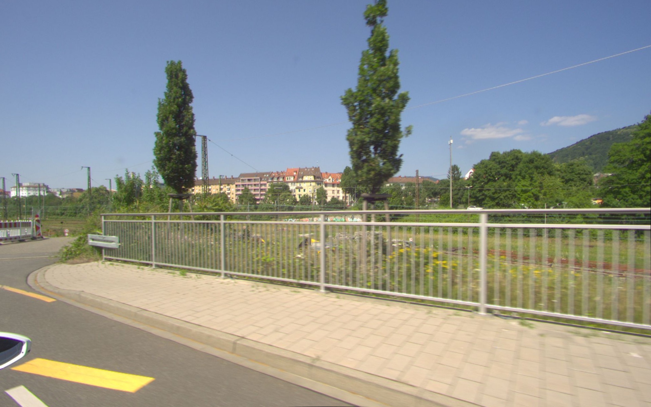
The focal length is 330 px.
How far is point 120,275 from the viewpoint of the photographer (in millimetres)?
7270

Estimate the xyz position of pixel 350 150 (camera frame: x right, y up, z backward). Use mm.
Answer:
(553, 1275, -7396)

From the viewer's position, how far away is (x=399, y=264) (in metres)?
7.05

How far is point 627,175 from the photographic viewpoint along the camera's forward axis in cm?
6337

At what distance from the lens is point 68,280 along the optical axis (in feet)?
22.7

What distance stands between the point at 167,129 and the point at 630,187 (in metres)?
82.8

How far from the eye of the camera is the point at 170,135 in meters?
10.6

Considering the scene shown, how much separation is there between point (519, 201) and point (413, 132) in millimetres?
81462

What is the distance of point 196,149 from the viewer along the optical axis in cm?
1114

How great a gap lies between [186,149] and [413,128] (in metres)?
7.60

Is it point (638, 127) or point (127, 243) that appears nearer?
point (127, 243)

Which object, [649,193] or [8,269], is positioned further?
[649,193]

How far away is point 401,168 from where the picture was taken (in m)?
7.25

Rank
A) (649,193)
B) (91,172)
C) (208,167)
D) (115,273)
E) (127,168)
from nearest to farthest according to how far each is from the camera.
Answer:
(115,273) < (127,168) < (208,167) < (649,193) < (91,172)

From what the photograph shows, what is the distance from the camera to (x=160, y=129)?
10817mm

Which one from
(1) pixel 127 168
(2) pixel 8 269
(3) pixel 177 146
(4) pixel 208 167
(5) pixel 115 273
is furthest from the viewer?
(4) pixel 208 167

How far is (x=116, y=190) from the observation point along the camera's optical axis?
27792 mm

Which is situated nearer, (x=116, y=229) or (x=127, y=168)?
(x=116, y=229)

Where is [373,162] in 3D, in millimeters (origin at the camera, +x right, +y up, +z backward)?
(990, 940, -6958)

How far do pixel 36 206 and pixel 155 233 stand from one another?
20114 mm

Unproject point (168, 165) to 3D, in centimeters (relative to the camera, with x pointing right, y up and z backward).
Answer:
(-507, 136, -1069)

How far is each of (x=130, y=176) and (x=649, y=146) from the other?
82086mm

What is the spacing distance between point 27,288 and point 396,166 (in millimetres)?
7685
